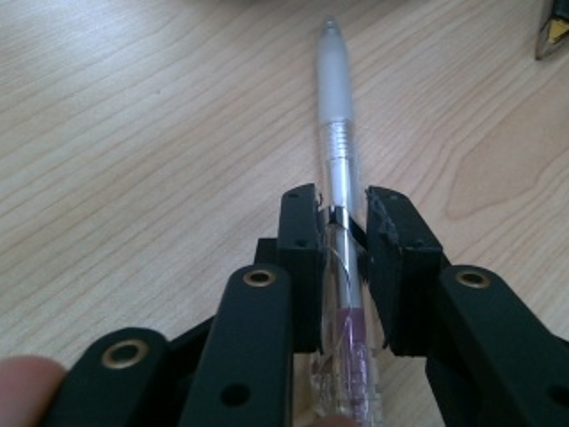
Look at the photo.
Looking at the point at (509,159) and the point at (86,335), the camera sits closer to the point at (86,335).
When the point at (281,152) and the point at (116,319) are compared by camera distance, the farther is the point at (281,152).
Measured in 3D, the distance from the point at (36,166) to the point at (509,159) is 154 mm.
